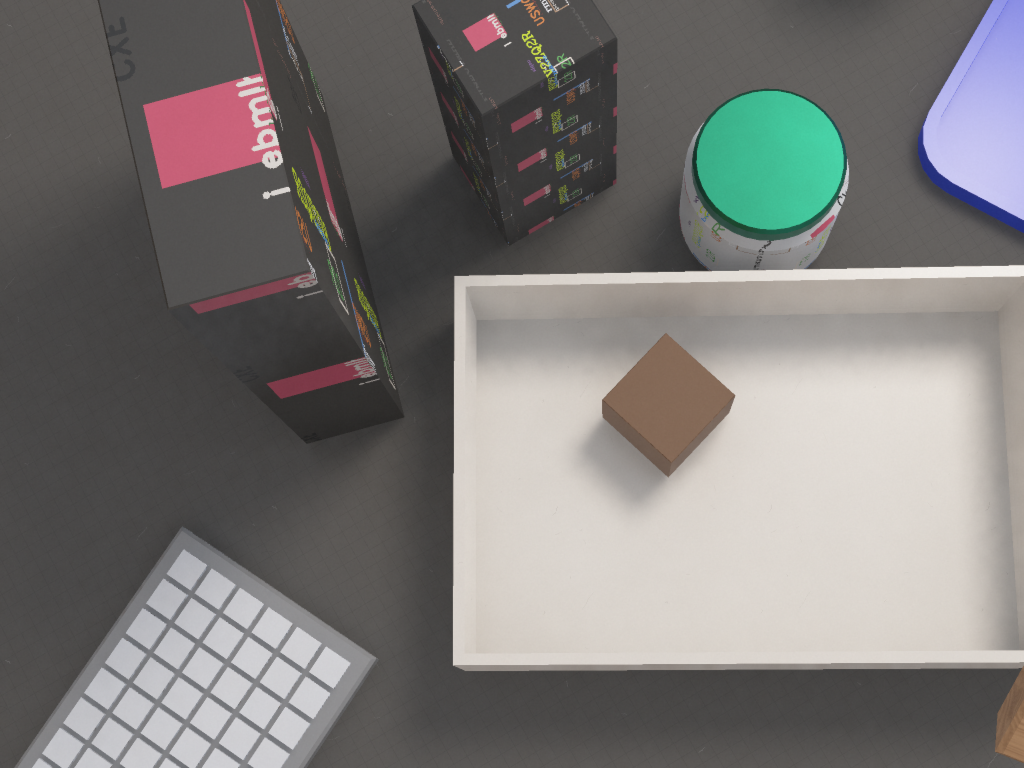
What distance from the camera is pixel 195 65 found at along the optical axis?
0.661 meters

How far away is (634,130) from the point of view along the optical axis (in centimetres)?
96.0

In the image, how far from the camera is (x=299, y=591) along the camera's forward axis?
91.7 centimetres

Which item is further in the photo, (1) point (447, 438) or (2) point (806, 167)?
(1) point (447, 438)

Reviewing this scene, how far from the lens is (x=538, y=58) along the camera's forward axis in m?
0.755

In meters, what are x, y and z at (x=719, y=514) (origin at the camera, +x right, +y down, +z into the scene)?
(0.113, 0.071, 0.909)

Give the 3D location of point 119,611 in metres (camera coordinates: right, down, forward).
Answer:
(-0.216, 0.125, 0.920)

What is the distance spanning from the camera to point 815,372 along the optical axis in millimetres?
922

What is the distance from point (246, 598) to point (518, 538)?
0.493 ft

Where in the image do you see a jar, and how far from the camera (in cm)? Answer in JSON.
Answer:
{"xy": [763, 183], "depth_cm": 85.1}

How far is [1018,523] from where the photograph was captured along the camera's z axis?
884 millimetres

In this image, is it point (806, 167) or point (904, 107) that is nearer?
point (806, 167)

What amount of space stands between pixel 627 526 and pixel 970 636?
0.191m

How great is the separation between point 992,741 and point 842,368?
21.3cm

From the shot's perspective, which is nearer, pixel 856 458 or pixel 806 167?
pixel 806 167

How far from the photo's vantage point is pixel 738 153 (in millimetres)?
855

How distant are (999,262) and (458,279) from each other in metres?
0.306

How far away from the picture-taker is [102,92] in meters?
0.985
